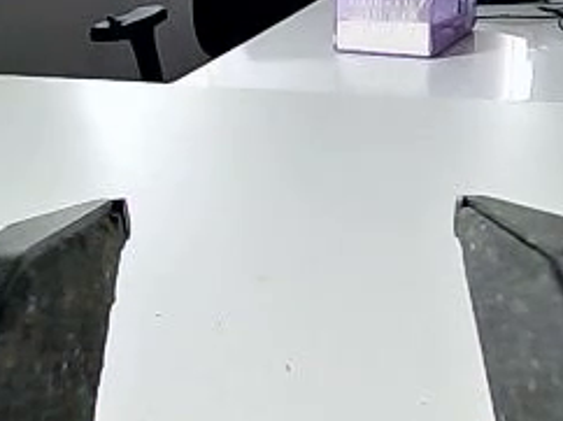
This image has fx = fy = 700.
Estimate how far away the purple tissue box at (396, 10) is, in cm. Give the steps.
Real size ≈ 12.7 cm
Opposite edges: (336, 10), (473, 10)
Apparent size = 473 - 336 = 137 px
Depth = focal length · real size / apparent size = 700 · 12.7 / 137 = 64.9 cm
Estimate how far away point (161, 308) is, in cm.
28.9
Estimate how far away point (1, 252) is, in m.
0.075
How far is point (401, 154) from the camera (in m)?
0.417
